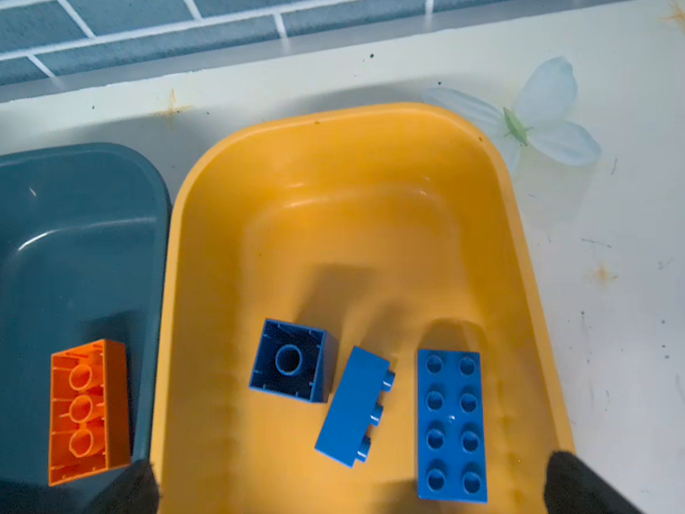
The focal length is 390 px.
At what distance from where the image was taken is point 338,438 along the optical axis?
18.4 cm

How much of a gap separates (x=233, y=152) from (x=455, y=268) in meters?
0.140

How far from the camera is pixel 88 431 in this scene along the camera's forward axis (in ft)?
0.699

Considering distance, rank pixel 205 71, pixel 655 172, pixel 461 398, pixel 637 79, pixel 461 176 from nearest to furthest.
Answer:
pixel 461 398 < pixel 461 176 < pixel 655 172 < pixel 637 79 < pixel 205 71

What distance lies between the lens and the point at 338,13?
32.4 centimetres

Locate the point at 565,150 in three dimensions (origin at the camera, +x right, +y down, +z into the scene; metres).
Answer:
(0.146, -0.065, 0.256)

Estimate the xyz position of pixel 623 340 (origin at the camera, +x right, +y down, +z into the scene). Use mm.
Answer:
(155, 42, 217)

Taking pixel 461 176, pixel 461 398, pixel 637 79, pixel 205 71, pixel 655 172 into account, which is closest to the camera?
pixel 461 398

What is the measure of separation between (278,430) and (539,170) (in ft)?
0.716

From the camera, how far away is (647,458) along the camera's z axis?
0.199 meters

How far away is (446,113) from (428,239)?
7.4cm

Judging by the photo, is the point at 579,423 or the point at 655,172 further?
the point at 655,172

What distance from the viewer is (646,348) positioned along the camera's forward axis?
0.214m

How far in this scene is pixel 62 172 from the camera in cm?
23.3

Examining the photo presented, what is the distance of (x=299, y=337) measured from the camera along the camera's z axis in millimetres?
203

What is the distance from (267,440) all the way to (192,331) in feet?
0.235

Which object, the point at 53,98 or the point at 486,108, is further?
the point at 53,98

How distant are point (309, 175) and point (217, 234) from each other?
0.064 metres

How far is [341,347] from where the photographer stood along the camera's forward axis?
23.0 centimetres

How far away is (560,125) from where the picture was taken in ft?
0.859

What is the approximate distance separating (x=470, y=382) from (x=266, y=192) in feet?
0.503

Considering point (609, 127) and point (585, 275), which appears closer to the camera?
point (585, 275)

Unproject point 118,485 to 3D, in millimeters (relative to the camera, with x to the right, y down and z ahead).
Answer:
(-46, 43, 82)
